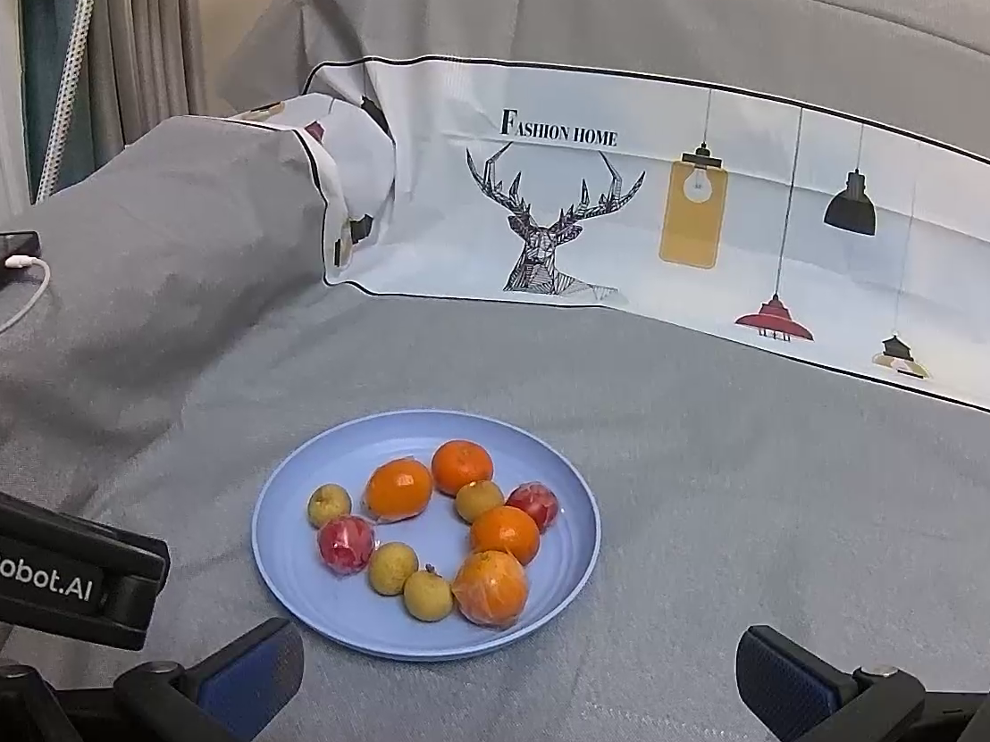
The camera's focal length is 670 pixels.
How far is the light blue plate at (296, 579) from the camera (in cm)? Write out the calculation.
Physical size ~ 20.3 cm
Edge pixels: (250, 536), (603, 536)
Size in the image = 603 - 250 = 353 px
Distance from the camera = focal length * physical size / size in the image = 670 * 20.3 / 353 = 38.5 cm
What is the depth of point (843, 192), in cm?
61.0
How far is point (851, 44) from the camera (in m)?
0.542
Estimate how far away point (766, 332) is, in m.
0.632
